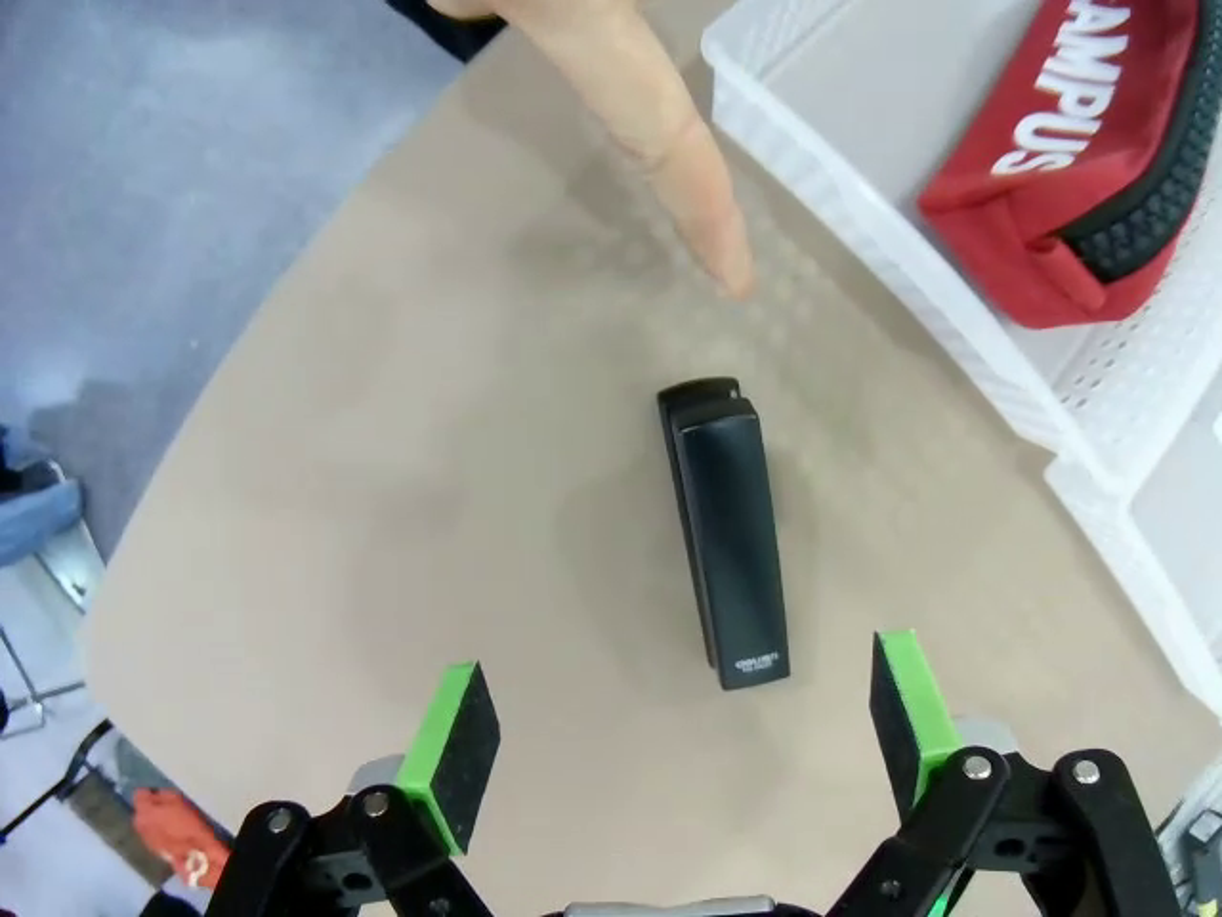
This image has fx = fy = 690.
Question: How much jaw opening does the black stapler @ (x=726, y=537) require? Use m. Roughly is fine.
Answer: 0.03

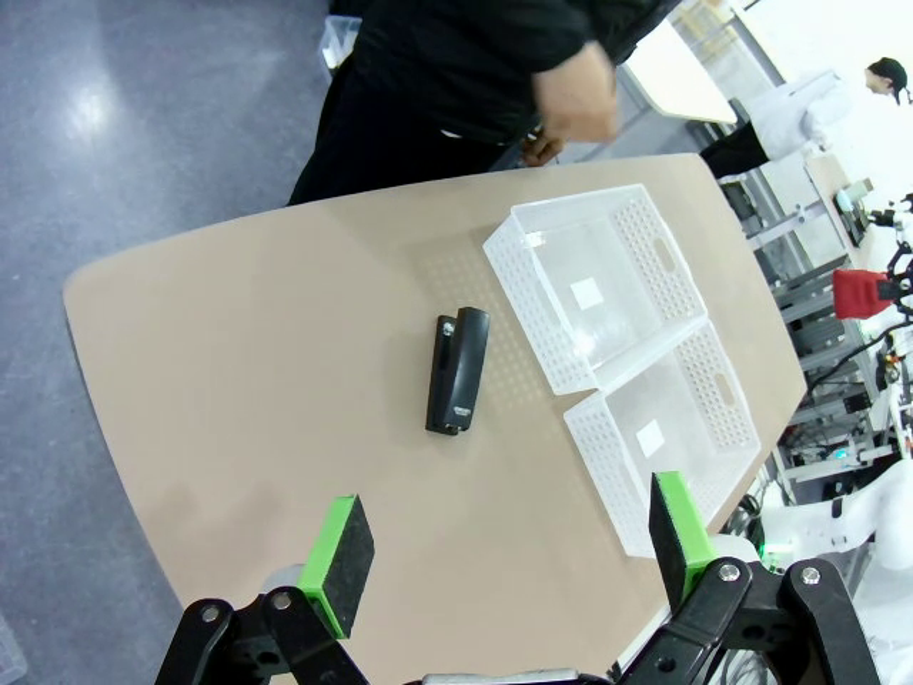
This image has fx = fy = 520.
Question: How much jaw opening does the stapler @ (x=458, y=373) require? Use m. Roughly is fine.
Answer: 0.05

